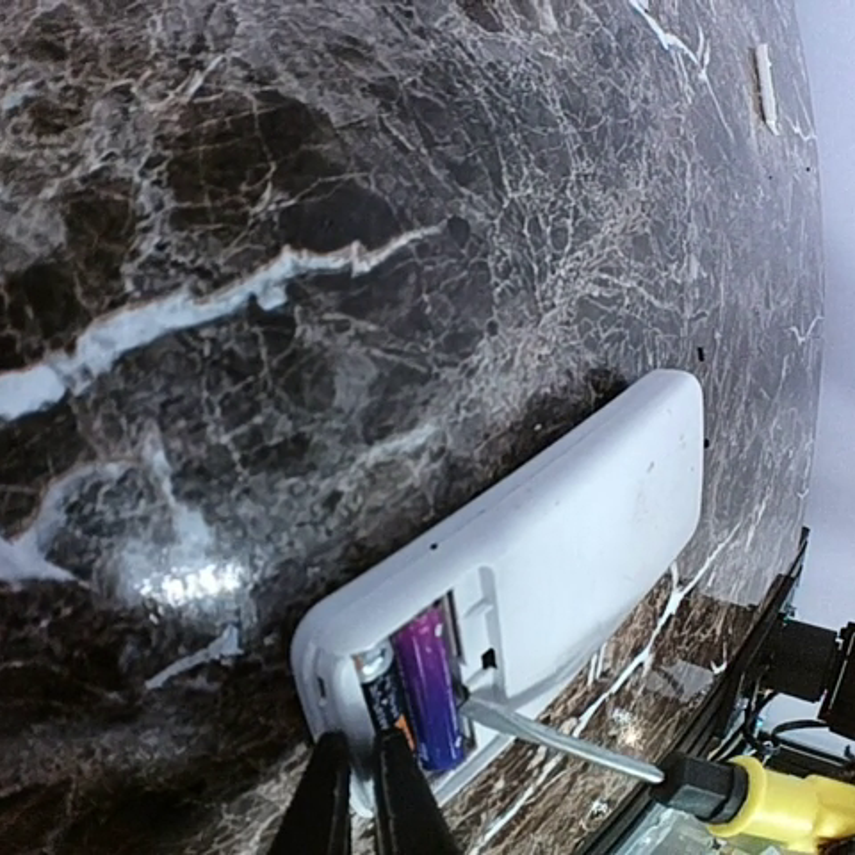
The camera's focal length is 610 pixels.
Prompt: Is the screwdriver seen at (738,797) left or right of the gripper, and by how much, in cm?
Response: Right by 7.8 centimeters

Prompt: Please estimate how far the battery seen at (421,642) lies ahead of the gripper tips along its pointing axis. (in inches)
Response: 0.4 inches

